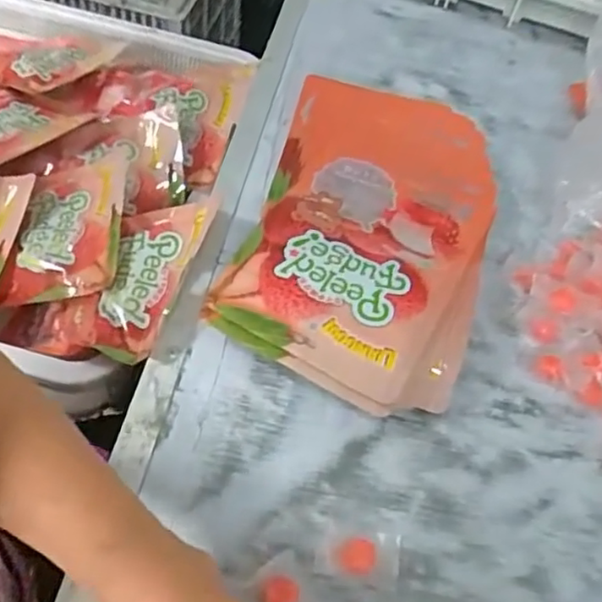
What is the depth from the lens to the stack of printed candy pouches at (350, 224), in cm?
55.1
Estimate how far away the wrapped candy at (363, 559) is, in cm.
39.2
